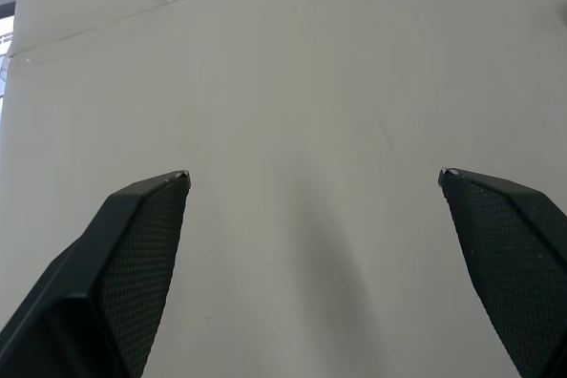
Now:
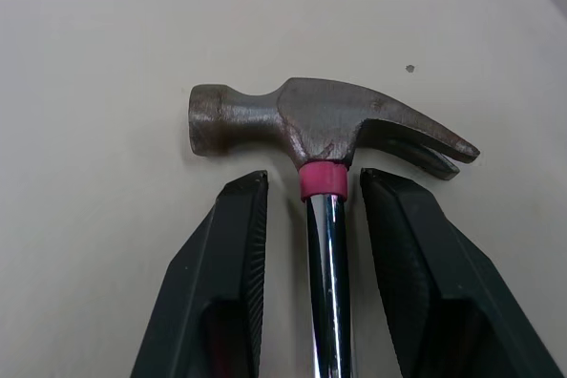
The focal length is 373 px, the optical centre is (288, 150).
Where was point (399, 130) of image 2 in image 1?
out of view
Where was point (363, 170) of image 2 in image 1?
on the gripper
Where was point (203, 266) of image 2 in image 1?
on the gripper
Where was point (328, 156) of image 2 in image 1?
out of view
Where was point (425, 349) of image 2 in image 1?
on the gripper
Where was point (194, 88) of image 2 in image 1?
out of view
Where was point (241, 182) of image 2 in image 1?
on the gripper
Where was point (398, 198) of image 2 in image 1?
on the gripper
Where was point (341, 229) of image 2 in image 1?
on the gripper
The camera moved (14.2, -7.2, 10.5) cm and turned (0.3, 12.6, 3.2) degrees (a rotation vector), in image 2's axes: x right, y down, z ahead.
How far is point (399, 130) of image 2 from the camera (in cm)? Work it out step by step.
Same point in image 1: out of view, so can't triangulate
Estimated depth ≈ 9.8 cm
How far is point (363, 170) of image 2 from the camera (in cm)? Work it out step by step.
Same point in image 1: it moves with the camera, so can't triangulate
Estimated depth ≈ 10.0 cm
